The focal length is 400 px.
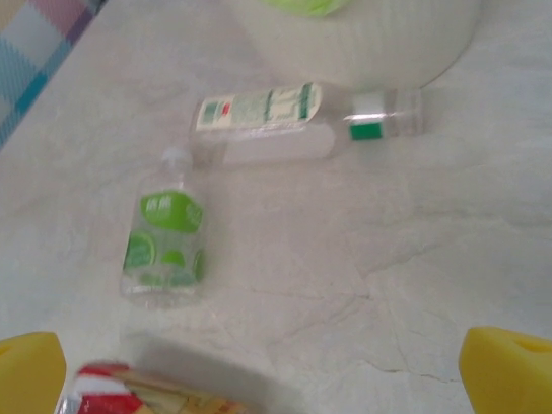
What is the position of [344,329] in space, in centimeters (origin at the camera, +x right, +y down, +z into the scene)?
(5.1, 9.2, 30.5)

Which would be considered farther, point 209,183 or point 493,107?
point 209,183

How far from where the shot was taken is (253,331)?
12.98 inches

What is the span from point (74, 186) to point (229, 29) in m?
0.296

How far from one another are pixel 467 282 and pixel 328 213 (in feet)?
0.396

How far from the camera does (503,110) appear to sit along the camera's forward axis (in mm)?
340

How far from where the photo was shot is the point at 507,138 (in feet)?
1.077

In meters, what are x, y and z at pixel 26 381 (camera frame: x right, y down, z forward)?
(-0.050, 0.035, 0.078)

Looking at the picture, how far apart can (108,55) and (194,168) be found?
0.337 meters

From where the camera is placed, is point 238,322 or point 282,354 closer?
point 282,354

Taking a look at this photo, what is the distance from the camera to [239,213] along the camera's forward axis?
38.9 cm

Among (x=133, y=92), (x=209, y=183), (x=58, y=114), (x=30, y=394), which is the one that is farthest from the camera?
(x=58, y=114)

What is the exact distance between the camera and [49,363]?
0.282 feet

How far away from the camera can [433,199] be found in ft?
1.071

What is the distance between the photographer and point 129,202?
0.455 m

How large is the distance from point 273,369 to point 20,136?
569 mm

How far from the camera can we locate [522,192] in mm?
305

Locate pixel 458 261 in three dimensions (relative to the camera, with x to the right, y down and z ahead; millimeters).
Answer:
(133, 40, 299)

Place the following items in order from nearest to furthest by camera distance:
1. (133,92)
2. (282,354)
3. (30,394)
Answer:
(30,394)
(282,354)
(133,92)

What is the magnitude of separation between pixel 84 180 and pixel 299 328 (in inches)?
13.88

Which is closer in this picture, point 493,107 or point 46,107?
point 493,107

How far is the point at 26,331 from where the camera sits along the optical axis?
0.420m

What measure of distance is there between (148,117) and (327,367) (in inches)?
15.04
